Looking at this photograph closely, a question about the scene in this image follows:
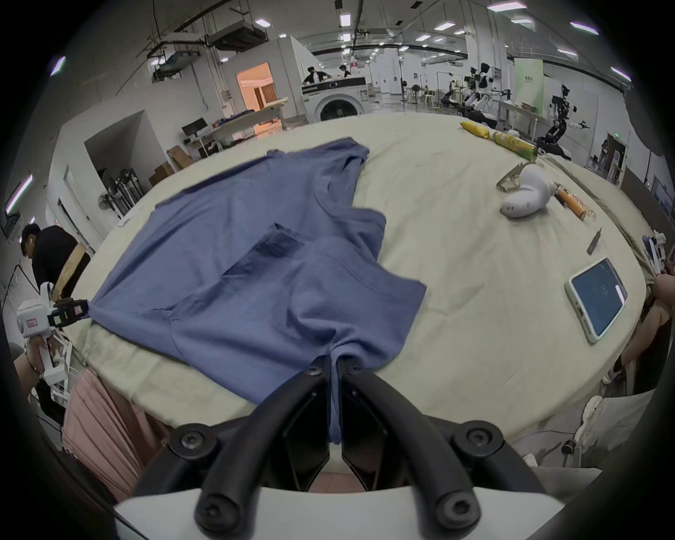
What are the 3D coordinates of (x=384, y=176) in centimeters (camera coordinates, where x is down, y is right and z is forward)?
(-15.2, 7.4, 29.5)

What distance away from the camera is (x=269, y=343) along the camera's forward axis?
0.410 feet

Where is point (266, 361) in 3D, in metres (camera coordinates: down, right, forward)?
(0.063, -0.049, 0.122)

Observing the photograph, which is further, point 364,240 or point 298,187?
point 298,187

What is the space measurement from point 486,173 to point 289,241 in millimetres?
362

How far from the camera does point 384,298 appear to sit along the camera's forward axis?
0.453 ft

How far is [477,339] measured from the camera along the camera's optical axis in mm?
121

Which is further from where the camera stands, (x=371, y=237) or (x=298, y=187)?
(x=298, y=187)

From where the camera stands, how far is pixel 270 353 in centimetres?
12.3

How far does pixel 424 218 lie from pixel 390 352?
0.165 m

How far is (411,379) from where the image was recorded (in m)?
0.115

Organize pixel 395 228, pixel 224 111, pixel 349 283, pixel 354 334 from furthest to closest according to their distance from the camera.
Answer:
1. pixel 224 111
2. pixel 395 228
3. pixel 349 283
4. pixel 354 334

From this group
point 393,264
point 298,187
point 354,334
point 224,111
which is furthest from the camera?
point 224,111

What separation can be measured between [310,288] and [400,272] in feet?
0.270

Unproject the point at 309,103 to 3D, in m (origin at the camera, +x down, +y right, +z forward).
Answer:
(-1.530, -0.257, 1.400)

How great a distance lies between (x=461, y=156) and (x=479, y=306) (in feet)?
1.177

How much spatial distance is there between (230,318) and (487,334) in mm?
215

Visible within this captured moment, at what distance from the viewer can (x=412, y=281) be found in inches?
5.94

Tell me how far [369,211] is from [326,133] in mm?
520

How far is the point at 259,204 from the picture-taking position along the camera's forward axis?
0.261m

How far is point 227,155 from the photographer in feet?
2.402

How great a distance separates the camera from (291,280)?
0.526ft

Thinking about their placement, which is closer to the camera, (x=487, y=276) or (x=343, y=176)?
(x=487, y=276)
